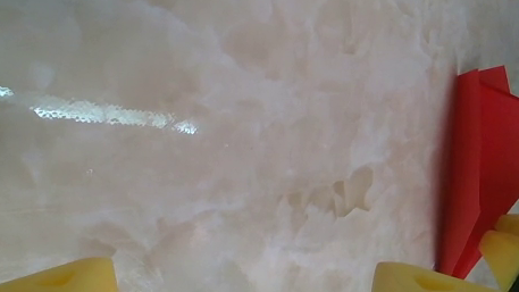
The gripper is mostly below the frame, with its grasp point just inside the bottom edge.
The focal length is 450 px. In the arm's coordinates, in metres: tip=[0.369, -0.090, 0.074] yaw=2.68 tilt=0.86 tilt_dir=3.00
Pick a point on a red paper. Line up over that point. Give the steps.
Red paper: pixel (500, 134)
Where the gripper would land: (97, 203)
Error right in the picture: about 0.297 m
Error up in the picture: about -0.027 m (as if seen from straight overhead; perspective puts the point's pixel above the landing spot)
Picture right, in the arm's axes = (cos(yaw), sin(yaw)) = (cos(2.68), sin(2.68)) = (-0.895, 0.445)
Picture up, in the arm's axes = (-sin(yaw), cos(yaw)) = (-0.445, -0.895)
Move = error right * picture right + error up * picture up = 0.297 * (-0.895, 0.445) + (-0.027) * (-0.445, -0.895) = (-0.254, 0.156) m
Target = tip + move = (0.369, -0.090) + (-0.254, 0.156) = (0.115, 0.066) m
Length of the move = sqrt((-0.254)^2 + 0.156^2) = 0.298 m
Lined up before moving (within 0.02 m)? 0.298 >= 0.02, so no
